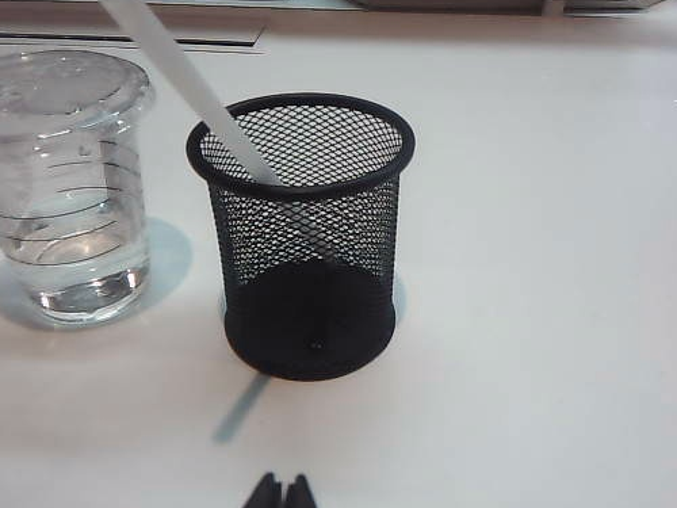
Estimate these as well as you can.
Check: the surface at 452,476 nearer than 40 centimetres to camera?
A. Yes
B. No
A.

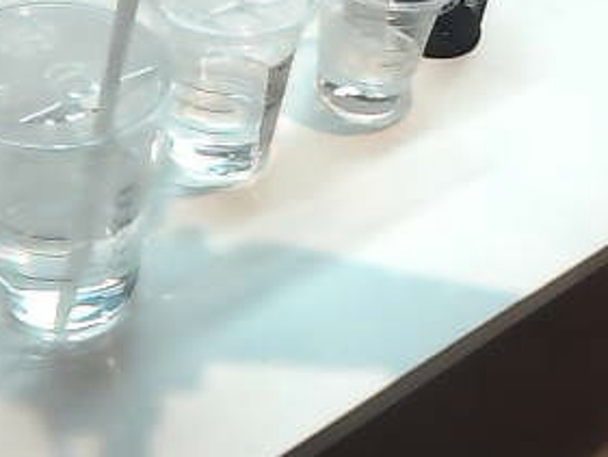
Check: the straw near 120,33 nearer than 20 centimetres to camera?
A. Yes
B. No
B.

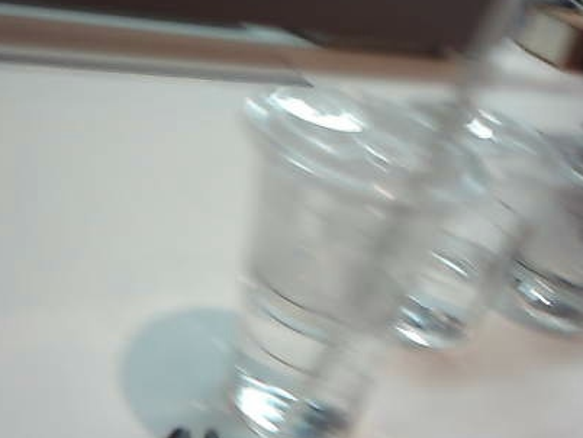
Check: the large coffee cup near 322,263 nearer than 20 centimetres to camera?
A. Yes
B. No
B.

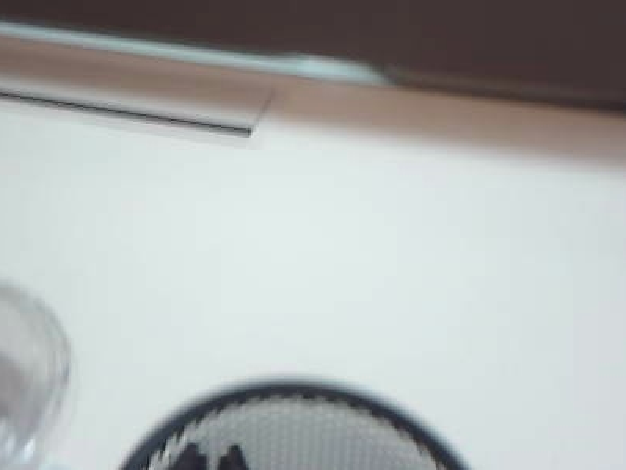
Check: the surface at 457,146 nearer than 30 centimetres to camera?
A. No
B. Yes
A.

